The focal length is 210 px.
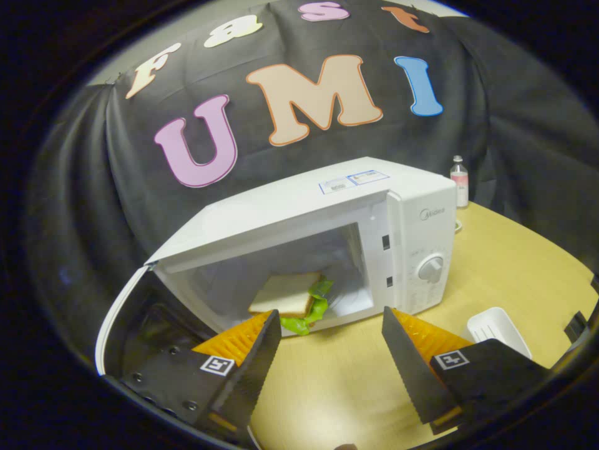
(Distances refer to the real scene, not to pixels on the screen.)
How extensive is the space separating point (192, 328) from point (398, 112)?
31.56 inches

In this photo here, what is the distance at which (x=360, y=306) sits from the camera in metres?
0.296

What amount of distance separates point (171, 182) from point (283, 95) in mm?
465

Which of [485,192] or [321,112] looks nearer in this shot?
[321,112]

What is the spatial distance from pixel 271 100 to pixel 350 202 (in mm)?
477

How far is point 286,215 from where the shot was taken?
0.214 m

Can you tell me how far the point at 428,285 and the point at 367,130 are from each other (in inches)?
20.26

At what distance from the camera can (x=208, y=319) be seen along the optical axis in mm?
280

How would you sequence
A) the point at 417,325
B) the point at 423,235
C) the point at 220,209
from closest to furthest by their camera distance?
the point at 417,325 → the point at 423,235 → the point at 220,209

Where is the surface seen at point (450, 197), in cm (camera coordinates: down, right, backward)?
(-3.7, 16.3, -17.1)

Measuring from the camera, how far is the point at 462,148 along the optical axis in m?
0.535

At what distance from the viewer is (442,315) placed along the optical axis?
238mm

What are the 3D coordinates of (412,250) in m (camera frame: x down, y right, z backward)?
(0.033, 0.128, -0.199)

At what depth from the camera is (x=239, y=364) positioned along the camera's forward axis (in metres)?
0.070

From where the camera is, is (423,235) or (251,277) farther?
(251,277)

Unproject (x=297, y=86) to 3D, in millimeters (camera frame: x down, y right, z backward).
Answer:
(-446, -24, -440)

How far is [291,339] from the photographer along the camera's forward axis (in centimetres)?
31.6

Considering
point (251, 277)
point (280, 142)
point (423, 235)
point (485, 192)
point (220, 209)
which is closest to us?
point (423, 235)

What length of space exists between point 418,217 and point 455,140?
0.674m

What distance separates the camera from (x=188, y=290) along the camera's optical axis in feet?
0.857

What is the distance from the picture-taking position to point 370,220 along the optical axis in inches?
8.41

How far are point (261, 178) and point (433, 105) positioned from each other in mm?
669

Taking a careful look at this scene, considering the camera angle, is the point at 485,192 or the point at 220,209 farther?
the point at 485,192
